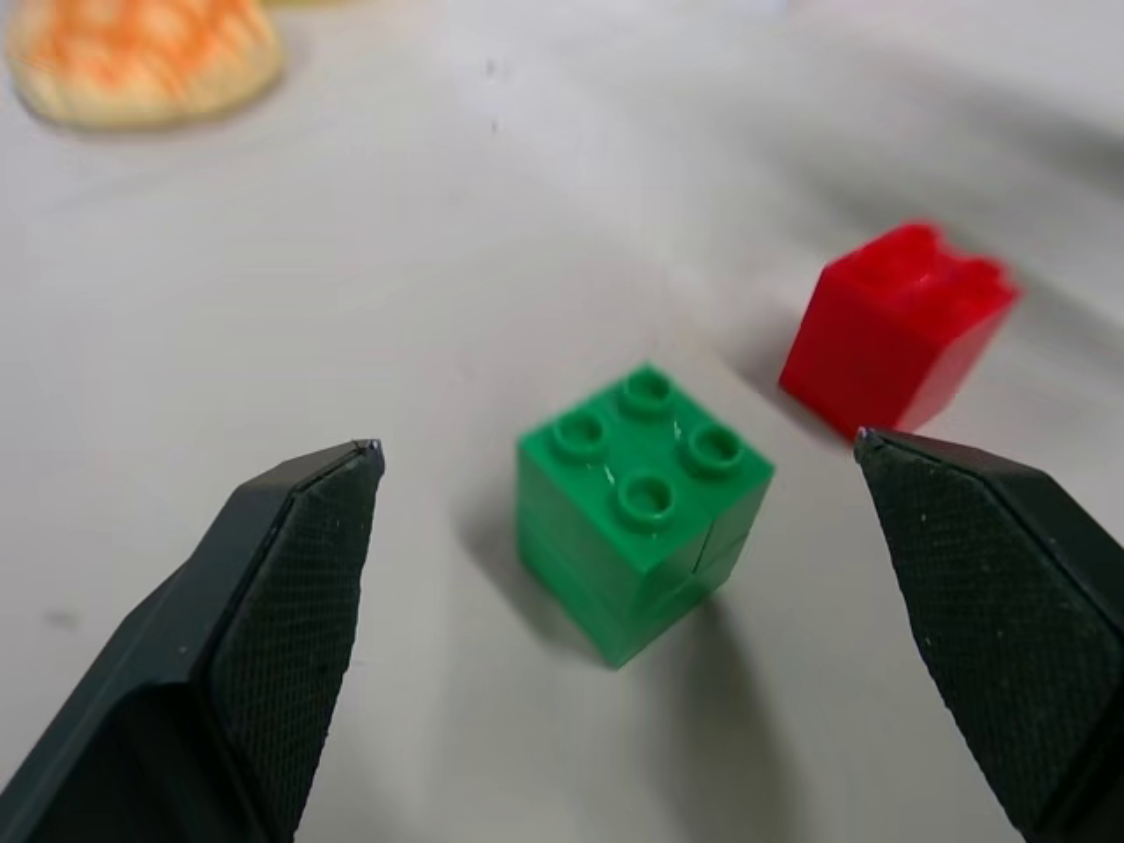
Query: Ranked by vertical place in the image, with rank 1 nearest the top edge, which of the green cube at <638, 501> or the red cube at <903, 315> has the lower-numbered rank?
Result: the red cube
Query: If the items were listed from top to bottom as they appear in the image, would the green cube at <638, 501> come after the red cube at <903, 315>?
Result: yes
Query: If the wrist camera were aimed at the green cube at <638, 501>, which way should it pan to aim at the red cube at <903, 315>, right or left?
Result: right
